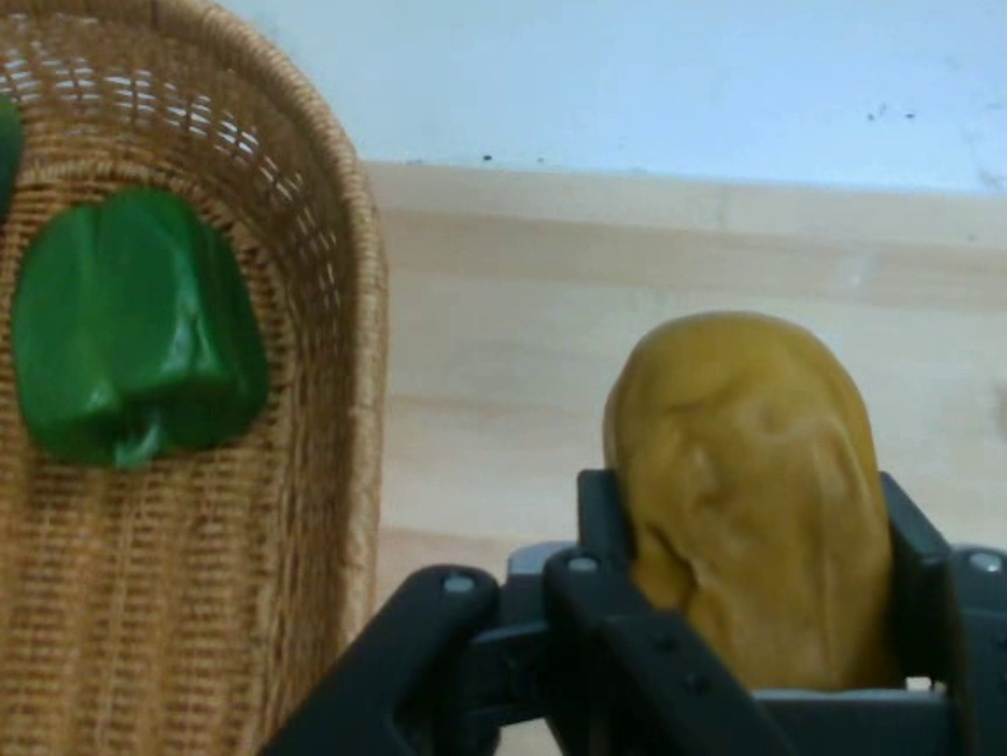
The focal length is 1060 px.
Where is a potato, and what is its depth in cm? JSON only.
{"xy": [746, 494], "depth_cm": 15.1}
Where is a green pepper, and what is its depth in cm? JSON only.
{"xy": [132, 326], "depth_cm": 32.1}
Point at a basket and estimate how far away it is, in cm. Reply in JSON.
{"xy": [334, 352], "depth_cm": 35.3}
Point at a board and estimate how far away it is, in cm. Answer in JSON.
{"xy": [510, 334], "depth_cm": 39.1}
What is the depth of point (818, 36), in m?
0.425
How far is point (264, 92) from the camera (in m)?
0.354
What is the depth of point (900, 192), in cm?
40.5
